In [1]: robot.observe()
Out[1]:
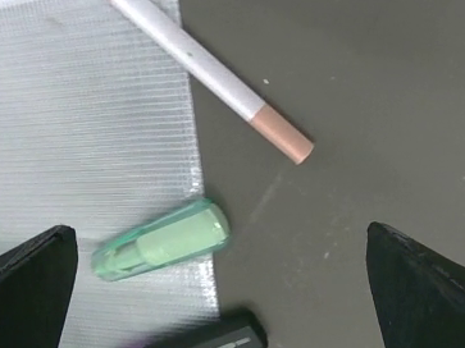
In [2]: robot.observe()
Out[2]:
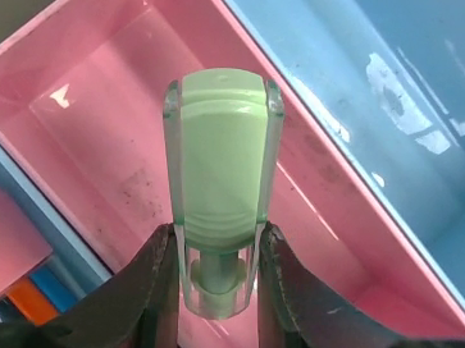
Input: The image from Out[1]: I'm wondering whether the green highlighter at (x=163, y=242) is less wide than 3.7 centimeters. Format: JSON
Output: {"estimate": true}
